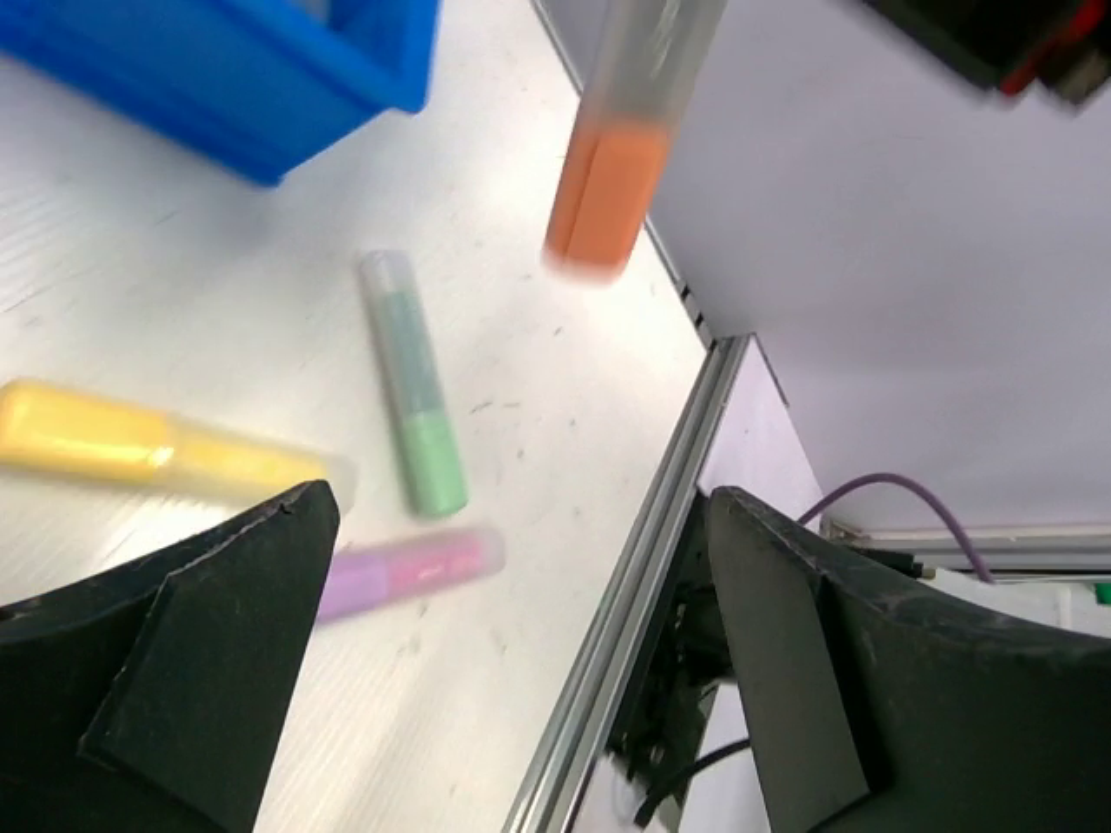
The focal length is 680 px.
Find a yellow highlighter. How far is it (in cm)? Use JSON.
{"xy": [56, 429], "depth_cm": 18.6}
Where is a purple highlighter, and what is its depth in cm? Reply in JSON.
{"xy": [368, 577], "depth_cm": 26.1}
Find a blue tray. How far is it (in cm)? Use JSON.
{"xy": [256, 85], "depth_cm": 20.9}
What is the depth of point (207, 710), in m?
0.10
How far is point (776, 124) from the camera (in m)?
0.49
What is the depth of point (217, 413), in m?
0.24
